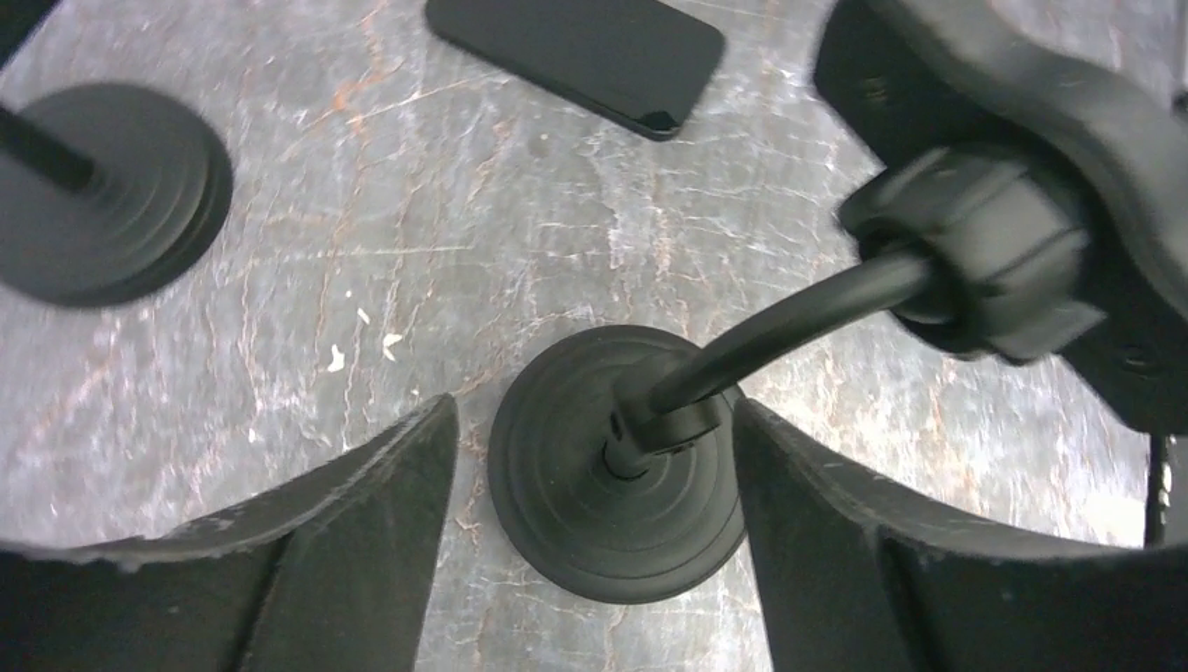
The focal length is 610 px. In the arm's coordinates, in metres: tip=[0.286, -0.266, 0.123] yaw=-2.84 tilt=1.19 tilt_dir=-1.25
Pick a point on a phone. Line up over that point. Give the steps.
Phone: pixel (621, 55)
Where the gripper would land: (605, 455)
Gap right in the picture ≈ 0.009 m
Gap up in the picture ≈ 0.199 m
Picture right, in the arm's axes = (cos(yaw), sin(yaw)) = (cos(-2.84), sin(-2.84)) = (-0.955, -0.297)
Picture up, in the arm's axes = (-sin(yaw), cos(yaw)) = (0.297, -0.955)
Move = gap right × picture right + gap up × picture up = 0.009 × (-0.955, -0.297) + 0.199 × (0.297, -0.955) = (0.051, -0.193) m
Target = tip + move = (0.286, -0.266) + (0.051, -0.193) = (0.337, -0.459) m
Distance to move = √(0.051² + (-0.193)²) = 0.200 m
Already lined up (within 0.02 m)? 0.200 ≥ 0.02, so no
